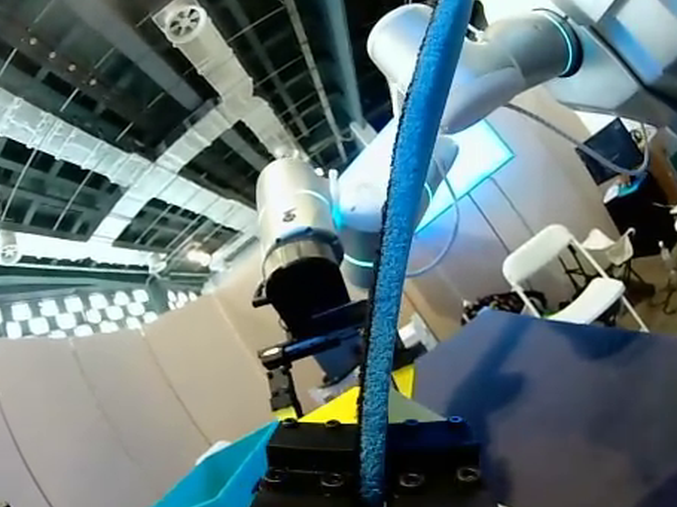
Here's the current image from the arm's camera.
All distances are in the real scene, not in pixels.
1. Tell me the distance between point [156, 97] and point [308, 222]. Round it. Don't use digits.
Five hundred six centimetres
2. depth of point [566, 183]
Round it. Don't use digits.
One hundred eighty-seven centimetres
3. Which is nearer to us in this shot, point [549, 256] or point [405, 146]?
Point [405, 146]
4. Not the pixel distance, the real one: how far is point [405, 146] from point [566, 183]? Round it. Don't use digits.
Two hundred fifty-two centimetres
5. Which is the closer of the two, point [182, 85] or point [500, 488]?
Point [500, 488]
